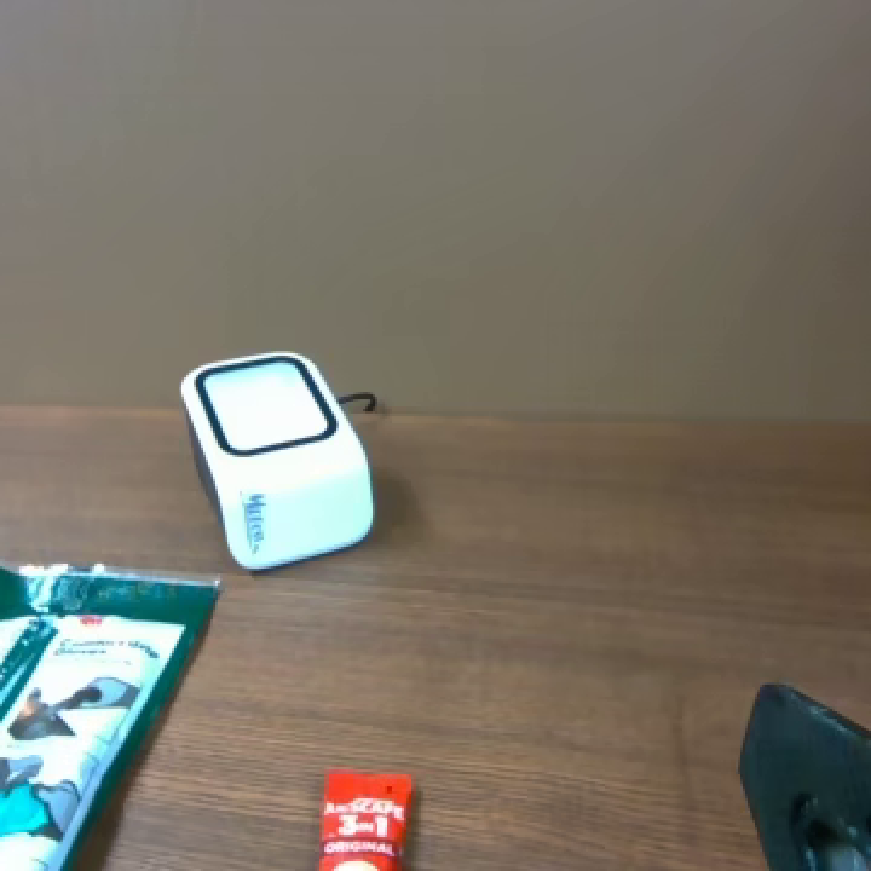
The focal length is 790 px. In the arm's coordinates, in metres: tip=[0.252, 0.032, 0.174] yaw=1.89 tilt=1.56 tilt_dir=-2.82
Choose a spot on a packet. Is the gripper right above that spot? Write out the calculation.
Packet: at (68, 637)
Spot straight below the gripper: below the image
Error right in the image: about -0.154 m
Error up in the image: about 0.233 m
Image right, in the arm's axes = (cos(yaw), sin(yaw)) = (cos(1.89), sin(1.89)) = (-0.314, 0.949)
Image up, in the arm's axes = (-sin(yaw), cos(yaw)) = (-0.949, -0.314)
Move = error right * image right + error up * image up = -0.154 * (-0.314, 0.949) + 0.233 * (-0.949, -0.314) = (-0.173, -0.219) m
Target = tip + move = (0.252, 0.032) + (-0.173, -0.219) = (0.079, -0.187) m
Distance to move = sqrt((-0.173)^2 + (-0.219)^2) = 0.279 m
Lined up (within 0.02 m)? 0.279 >= 0.02, so no
